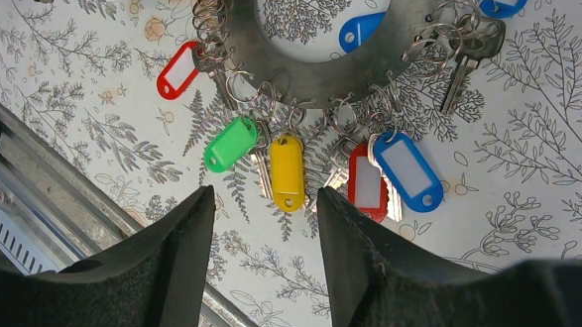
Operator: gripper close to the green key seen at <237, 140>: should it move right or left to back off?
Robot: right
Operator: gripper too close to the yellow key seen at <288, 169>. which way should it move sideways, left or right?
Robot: left
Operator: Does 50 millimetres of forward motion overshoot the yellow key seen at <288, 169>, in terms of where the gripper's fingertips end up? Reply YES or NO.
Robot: NO
